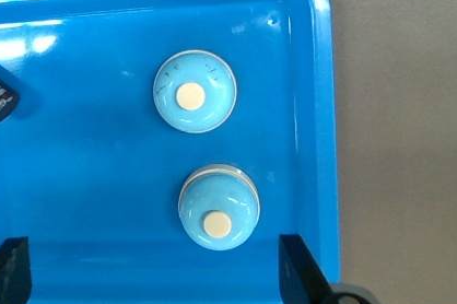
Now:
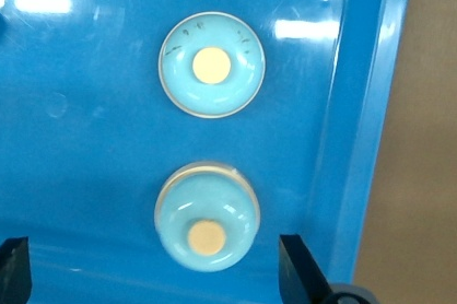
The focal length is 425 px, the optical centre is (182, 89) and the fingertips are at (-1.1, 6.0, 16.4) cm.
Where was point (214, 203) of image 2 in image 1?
[219, 197]
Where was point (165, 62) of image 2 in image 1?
[158, 99]
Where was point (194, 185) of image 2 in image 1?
[201, 186]
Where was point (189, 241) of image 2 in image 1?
[205, 229]
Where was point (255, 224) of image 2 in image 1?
[256, 205]
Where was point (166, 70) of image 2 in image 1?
[160, 105]
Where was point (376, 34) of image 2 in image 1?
[313, 40]
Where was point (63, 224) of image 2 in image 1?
[111, 234]
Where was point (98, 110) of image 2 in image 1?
[118, 144]
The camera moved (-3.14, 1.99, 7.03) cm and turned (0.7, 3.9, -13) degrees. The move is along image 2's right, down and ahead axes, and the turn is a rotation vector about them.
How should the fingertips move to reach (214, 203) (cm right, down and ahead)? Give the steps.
Same point in image 1: (219, 197)
Lens distortion: small
Corrected for the turn = (219, 197) rotated by (-0.7, -3.9, 13) degrees = (164, 205)
Shift in x = 164 - 214 = -50 px
Pixels from centre = 164 - 182 = -18 px
Depth = (focal length * move right - pixels from centre * move ahead) / shift = (425 * (-3.14) - (-18) * 7.03) / (-50) = (-1334.5 - (-126.54)) / (-50) = -1207.96 / (-50) = 24.2 cm
Right of the camera = (x - centre x) * depth / focal length = (214 - 182) * 24.2 / 425 = 1.8 cm
Down from the camera = (y - centre y) * depth / focal length = (203 - 89) * 24.2 / 425 = 6.5 cm
Offset = (right, down, depth) - fingertips = (1.8, 6.5, 24.2) - (-1.1, 6.0, 16.4) = (2.9, 0.5, 7.8) cm
Between the fingers? no
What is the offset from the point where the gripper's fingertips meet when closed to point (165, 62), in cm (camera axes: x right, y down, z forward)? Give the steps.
Same point in image 1: (158, 99)
Lens distortion: small
Corrected for the turn = (158, 99) rotated by (-0.7, -3.9, 13) degrees = (127, 95)
Shift in x = 127 - 165 = -38 px
Pixels from centre = 127 - 182 = -55 px
Depth = (focal length * move right - pixels from centre * move ahead) / shift = (425 * (-3.14) - (-55) * 7.03) / (-38) = (-1334.5 - (-386.65)) / (-38) = -947.85 / (-38) = 24.9 cm
Right of the camera = (x - centre x) * depth / focal length = (165 - 182) * 24.9 / 425 = -1.0 cm
Down from the camera = (y - centre y) * depth / focal length = (62 - 89) * 24.9 / 425 = -1.6 cm
Offset = (right, down, depth) - fingertips = (-1.0, -1.6, 24.9) - (-1.1, 6.0, 16.4) = (0.1, -7.6, 8.5) cm
Between the fingers? no
